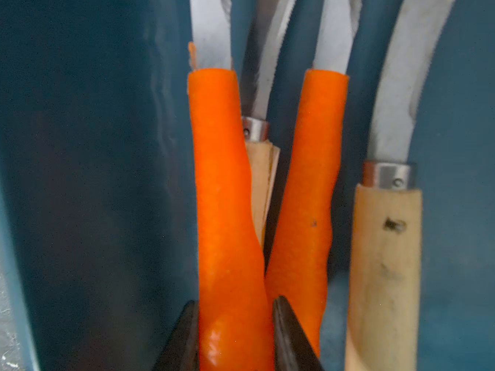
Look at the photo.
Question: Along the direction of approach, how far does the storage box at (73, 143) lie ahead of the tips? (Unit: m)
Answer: 0.014 metres.

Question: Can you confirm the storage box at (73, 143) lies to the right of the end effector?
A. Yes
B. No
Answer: B

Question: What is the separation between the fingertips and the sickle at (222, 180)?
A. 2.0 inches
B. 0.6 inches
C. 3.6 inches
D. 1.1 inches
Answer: A

